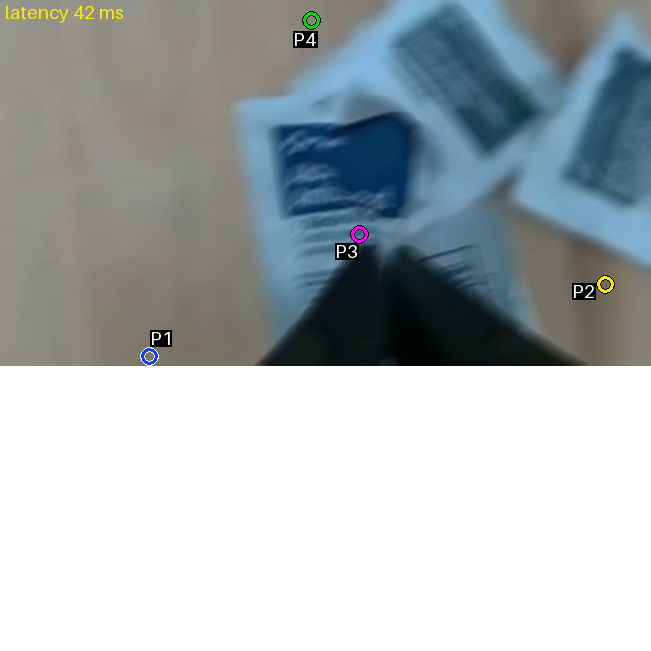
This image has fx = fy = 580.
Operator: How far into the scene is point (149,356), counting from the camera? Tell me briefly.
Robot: It's roughly 0.134 m from the lens.
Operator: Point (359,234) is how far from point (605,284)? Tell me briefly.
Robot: Approximately 0.060 m.
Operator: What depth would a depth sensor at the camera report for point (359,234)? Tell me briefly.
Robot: I'd say 0.135 m.
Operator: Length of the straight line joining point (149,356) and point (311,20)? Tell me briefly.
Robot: About 0.088 m apart.
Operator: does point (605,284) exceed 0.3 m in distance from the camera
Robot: No.
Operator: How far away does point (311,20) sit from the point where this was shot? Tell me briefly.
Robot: Roughly 0.142 m.
